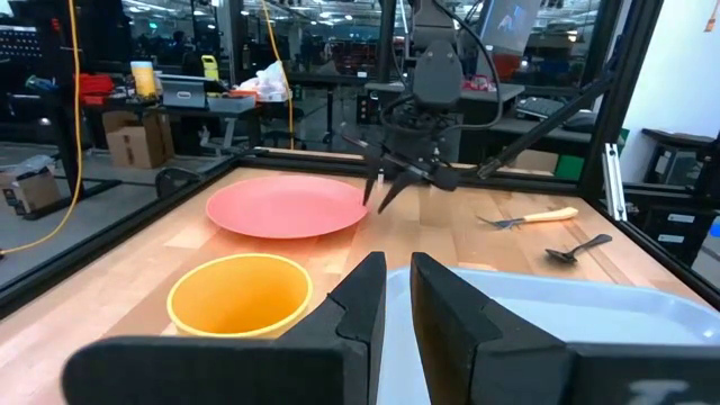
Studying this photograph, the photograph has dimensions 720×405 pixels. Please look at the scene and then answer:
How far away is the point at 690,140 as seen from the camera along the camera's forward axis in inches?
104.18

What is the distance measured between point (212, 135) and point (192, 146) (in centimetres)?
21.4

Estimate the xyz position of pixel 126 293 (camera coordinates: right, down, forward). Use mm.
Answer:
(-243, 89, 370)

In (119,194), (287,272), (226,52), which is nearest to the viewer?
(287,272)

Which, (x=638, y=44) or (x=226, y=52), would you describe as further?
(x=226, y=52)

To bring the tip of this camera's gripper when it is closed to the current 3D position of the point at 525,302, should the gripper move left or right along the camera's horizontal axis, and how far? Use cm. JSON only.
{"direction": "right", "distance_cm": 16.7}

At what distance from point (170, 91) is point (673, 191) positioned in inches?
79.62

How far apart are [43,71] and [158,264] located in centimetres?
215.2

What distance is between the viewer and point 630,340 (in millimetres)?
345

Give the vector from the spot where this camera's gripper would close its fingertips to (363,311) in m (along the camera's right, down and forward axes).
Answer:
(-0.010, 0.001, -0.040)

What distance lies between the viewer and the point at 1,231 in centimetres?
196.7

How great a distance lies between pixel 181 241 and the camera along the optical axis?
47.4 centimetres

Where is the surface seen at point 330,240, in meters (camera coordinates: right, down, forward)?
(-0.045, 0.047, 0.505)

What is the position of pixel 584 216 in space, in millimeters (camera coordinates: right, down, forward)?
(388, 19, 634)

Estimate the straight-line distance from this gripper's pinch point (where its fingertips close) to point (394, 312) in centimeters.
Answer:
27.2

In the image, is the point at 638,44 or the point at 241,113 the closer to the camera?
the point at 638,44

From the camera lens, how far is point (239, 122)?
2.37m

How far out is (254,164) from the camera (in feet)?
2.61

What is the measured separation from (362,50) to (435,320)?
11.396 feet

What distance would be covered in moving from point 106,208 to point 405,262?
244.0 centimetres

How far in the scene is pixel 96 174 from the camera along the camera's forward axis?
2662mm

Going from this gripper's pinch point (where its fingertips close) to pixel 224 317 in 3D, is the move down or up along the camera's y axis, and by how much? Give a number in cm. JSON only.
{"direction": "down", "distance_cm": 5.5}

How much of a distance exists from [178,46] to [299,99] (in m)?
1.23

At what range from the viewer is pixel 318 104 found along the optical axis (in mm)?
3360

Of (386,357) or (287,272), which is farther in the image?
(386,357)

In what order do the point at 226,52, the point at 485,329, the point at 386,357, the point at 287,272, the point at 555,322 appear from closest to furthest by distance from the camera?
the point at 485,329 → the point at 287,272 → the point at 386,357 → the point at 555,322 → the point at 226,52

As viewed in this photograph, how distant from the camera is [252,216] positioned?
1.838 feet
